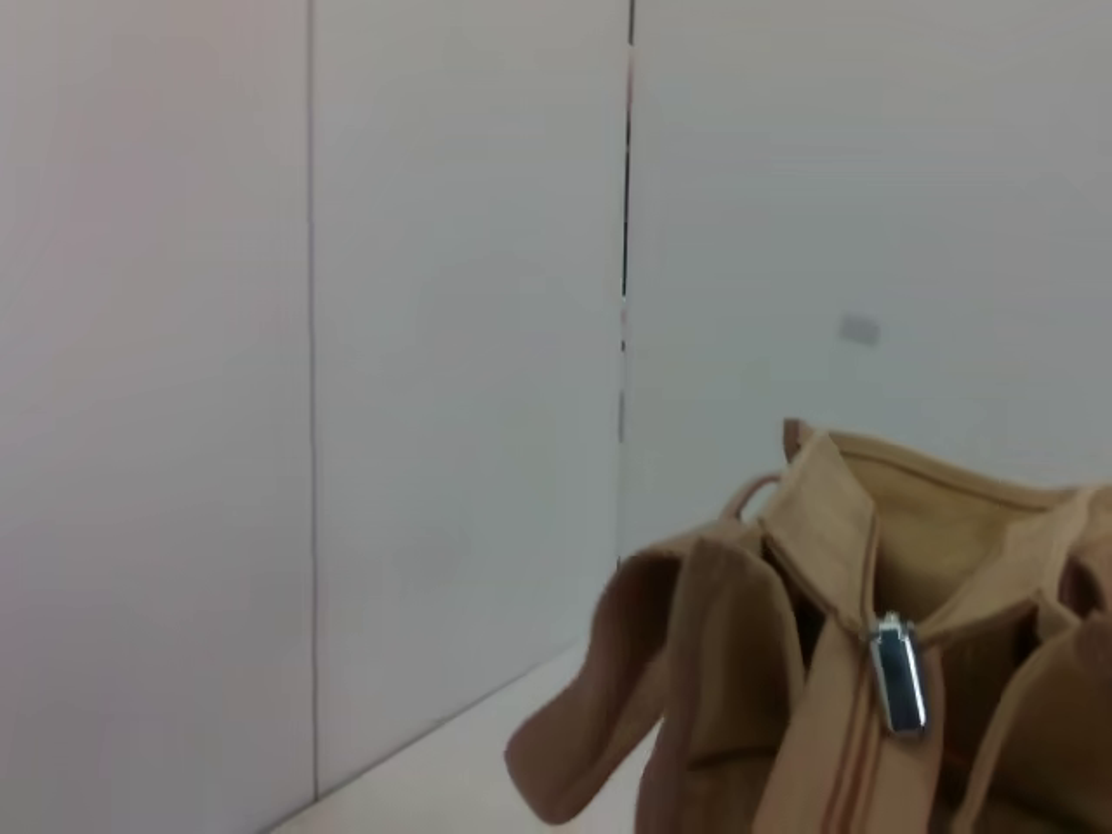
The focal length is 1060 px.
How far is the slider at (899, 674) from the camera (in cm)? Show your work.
Real span ~ 1.0 cm
Endpoints: (875, 679), (920, 671)
Span in pixels = sqrt((920 - 875)**2 + (679 - 671)**2) = 46 px
Depth = focal length * real span / span in pixels = 1060 * 1.0 / 46 = 23.0 cm
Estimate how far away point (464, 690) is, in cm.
76.7
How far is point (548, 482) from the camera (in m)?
0.858
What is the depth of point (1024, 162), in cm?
80.3
